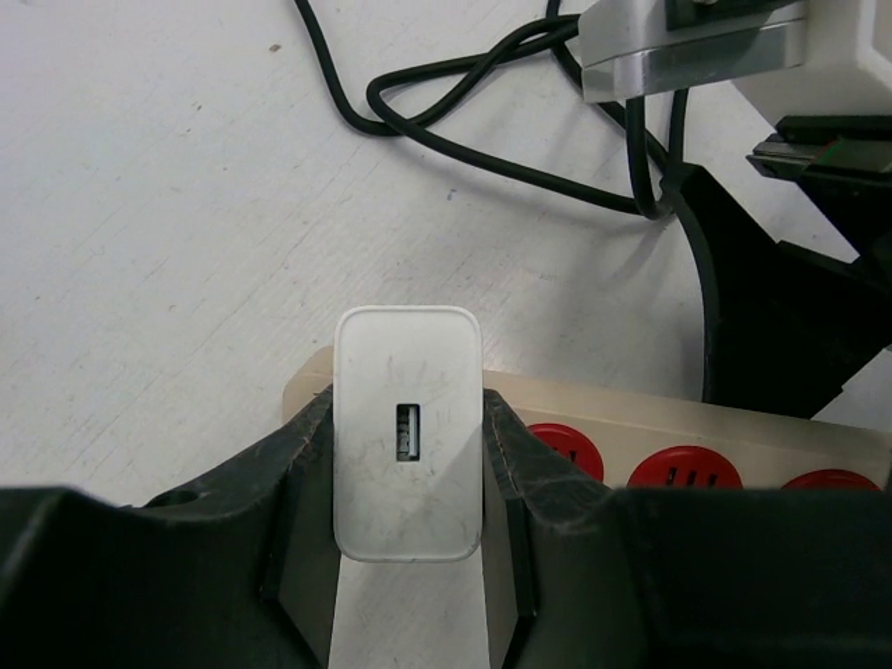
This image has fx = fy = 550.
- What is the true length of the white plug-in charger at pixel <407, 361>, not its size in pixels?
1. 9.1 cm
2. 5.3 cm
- 2.
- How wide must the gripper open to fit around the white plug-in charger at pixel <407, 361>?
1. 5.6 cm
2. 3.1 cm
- 2.
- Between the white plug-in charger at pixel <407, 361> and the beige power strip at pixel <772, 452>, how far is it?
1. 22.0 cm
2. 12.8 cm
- 2.
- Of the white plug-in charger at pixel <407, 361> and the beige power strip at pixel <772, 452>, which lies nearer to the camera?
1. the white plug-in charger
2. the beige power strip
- 1.
